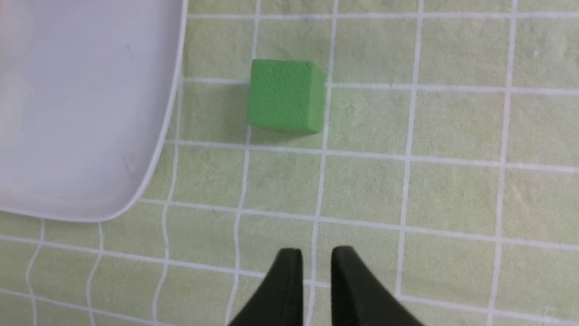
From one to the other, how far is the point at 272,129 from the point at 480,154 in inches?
4.48

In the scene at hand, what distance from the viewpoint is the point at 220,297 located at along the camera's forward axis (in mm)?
266

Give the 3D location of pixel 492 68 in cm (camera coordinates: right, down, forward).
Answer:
(10.7, -5.0, 23.0)

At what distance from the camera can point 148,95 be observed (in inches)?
11.04

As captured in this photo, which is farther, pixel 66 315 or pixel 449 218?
pixel 66 315

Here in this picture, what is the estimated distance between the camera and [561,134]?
0.721 ft

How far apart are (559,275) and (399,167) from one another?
0.096 metres

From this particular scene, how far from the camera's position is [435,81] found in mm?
237

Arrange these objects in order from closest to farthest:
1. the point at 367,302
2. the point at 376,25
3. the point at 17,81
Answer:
the point at 367,302 < the point at 376,25 < the point at 17,81

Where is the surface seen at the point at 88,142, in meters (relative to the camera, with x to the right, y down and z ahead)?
(-0.133, -0.014, 0.291)

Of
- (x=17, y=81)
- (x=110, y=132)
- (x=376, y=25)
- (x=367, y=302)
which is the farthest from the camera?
(x=17, y=81)

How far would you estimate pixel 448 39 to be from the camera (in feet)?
0.776

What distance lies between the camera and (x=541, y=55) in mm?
224

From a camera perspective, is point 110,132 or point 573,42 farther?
point 110,132

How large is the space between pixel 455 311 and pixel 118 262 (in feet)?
0.682

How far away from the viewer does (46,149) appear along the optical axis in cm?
30.0

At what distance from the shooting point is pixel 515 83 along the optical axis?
22.7cm

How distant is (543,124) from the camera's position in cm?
22.2

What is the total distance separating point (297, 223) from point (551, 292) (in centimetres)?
13.6

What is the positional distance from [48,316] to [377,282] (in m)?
0.286

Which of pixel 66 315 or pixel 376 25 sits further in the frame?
pixel 66 315

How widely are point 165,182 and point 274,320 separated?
8.44 inches

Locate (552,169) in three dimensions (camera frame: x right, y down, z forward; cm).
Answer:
(13.4, 0.3, 22.0)
